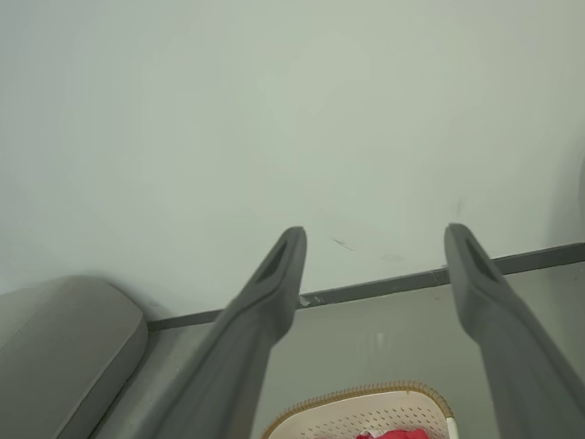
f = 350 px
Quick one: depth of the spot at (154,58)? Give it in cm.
Maybe 60.7 centimetres.
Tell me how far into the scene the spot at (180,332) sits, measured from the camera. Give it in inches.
45.1 inches or so.
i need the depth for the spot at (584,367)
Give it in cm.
Roughly 42.9 centimetres from the viewpoint.
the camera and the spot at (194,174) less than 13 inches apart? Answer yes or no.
No
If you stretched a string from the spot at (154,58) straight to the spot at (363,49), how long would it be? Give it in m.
Estimated: 0.343 metres.
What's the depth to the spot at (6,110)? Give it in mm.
804 millimetres from the camera.
